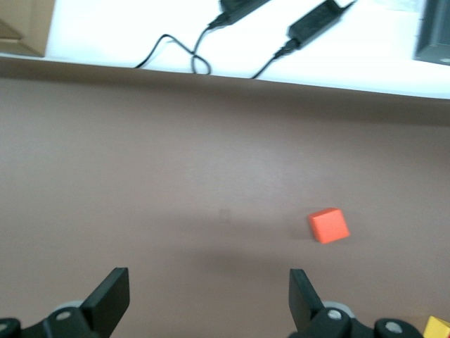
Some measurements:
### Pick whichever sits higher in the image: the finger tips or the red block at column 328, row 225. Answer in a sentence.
In the image, the red block at column 328, row 225 appears higher than the finger tips.

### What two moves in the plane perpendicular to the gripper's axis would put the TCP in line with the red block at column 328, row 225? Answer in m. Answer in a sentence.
Shift 0.189 m to the right and 0.060 m down.

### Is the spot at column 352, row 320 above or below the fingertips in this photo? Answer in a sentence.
In the photo, the spot at column 352, row 320 is below the fingertips.

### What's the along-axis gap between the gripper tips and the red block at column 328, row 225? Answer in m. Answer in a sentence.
The red block at column 328, row 225 is 0.311 m ahead.

